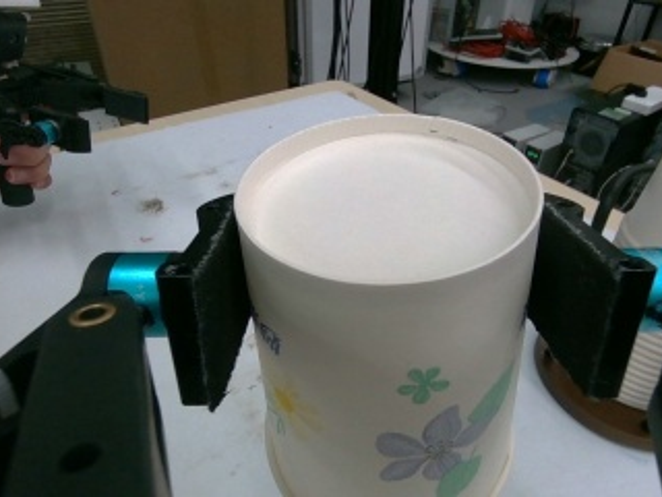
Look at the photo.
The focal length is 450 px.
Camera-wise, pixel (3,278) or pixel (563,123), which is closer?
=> Pixel (3,278).
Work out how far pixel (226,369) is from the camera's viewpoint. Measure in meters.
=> About 0.09 m.
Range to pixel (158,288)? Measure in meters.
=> About 0.08 m.
